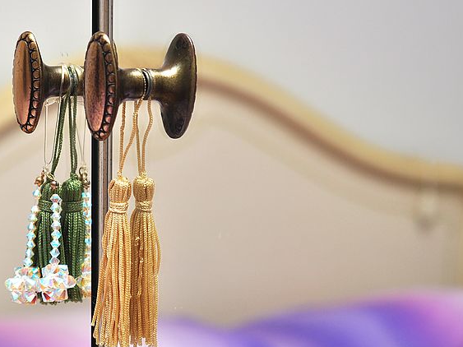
### Please verify whether the lens is less than 91 centimeters from the green tassel at 72,231.
Yes.

### Please verify whether the lens is less than 24 centimeters from the surface at 81,312.
No.

### Please verify whether the lens is less than 20 centimeters from the gold tassel at 114,261.
No.

### Please verify whether the lens is less than 18 centimeters from the surface at 372,238.
No.

### Please verify whether the lens is less than 34 centimeters from the surface at 39,154.
No.

### Please verify whether the lens is less than 67 centimeters from the surface at 389,195.
Yes.

### Straight-line distance, the gold tassel at 114,261 to the green tassel at 72,231?
Approximately 2.4 centimeters.

### Can you estimate how far the surface at 389,195 is from the surface at 39,154?
Approximately 13.6 centimeters.

